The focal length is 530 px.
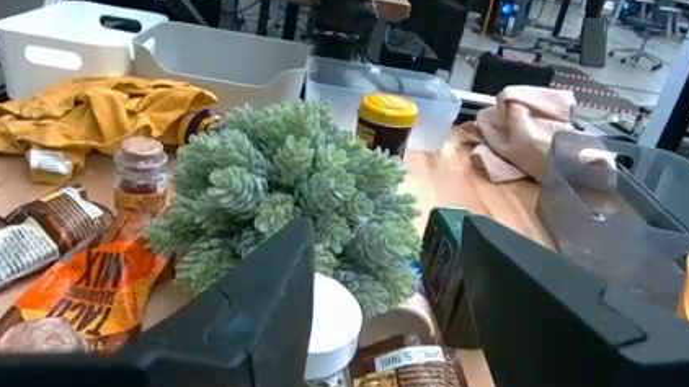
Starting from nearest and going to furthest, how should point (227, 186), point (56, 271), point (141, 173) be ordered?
point (227, 186) < point (56, 271) < point (141, 173)

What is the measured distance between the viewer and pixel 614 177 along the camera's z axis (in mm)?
611

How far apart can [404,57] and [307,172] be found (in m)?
2.505

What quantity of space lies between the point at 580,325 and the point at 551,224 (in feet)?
1.564

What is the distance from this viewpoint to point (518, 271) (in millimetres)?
82

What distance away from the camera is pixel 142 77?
0.564 m

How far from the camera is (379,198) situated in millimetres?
286

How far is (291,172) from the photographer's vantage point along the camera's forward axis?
0.849 feet

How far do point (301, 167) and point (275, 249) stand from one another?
169 mm

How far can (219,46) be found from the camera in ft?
2.235

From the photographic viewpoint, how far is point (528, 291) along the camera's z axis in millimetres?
79

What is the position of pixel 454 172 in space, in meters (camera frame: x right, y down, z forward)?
(0.125, -0.025, 0.615)

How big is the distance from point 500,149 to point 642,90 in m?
4.755

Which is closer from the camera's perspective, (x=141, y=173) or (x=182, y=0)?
(x=141, y=173)

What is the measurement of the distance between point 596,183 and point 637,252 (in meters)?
0.240

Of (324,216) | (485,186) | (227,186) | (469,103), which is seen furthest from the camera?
(469,103)

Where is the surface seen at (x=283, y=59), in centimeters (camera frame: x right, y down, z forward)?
(-8.1, -17.6, 69.1)

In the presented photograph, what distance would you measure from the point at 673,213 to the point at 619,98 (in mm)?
4327

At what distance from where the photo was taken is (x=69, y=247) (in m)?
0.351

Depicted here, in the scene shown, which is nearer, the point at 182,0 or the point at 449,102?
the point at 449,102

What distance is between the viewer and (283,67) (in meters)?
0.693

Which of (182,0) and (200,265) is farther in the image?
(182,0)

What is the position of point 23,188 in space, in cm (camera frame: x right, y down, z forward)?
(-25.8, -0.4, 42.0)
